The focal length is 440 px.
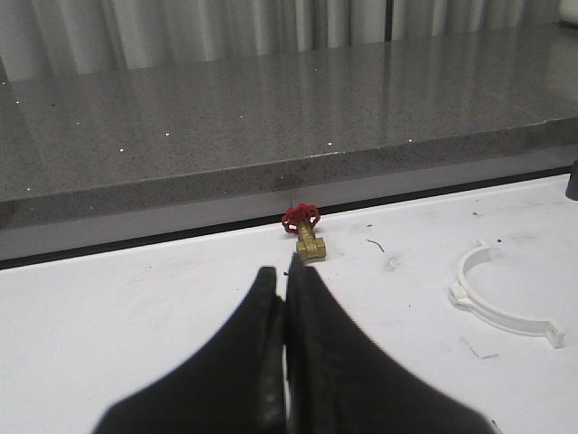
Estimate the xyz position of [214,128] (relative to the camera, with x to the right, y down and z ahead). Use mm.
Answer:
(-121, -109, 711)

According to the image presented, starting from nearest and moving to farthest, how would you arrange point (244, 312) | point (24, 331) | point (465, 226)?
point (244, 312), point (24, 331), point (465, 226)

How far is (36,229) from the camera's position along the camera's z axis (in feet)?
1.871

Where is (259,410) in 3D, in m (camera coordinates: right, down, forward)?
(-0.004, 0.030, 0.063)

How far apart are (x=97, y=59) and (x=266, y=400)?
118.3cm

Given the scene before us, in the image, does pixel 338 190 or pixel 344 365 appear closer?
pixel 344 365

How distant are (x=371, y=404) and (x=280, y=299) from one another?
5.5cm

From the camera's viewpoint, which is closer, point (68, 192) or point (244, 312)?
point (244, 312)

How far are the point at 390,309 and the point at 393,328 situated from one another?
2.6 centimetres

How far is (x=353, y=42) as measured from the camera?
1.212 m

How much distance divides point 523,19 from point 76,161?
1239 mm

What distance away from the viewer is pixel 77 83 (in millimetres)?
1011

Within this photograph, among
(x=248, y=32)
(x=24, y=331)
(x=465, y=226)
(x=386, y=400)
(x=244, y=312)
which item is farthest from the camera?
(x=248, y=32)

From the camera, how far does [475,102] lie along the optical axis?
731 millimetres

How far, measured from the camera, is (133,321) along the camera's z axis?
19.00 inches

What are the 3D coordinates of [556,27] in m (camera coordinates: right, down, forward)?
(0.713, -0.452, 1.191)

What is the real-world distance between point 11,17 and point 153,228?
0.744 metres

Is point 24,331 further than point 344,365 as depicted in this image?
Yes

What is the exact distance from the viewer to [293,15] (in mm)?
1145

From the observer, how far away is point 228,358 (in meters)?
0.077

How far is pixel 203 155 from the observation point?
622mm

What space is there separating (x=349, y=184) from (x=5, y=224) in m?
0.449

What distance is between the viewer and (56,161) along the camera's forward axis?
0.636 metres
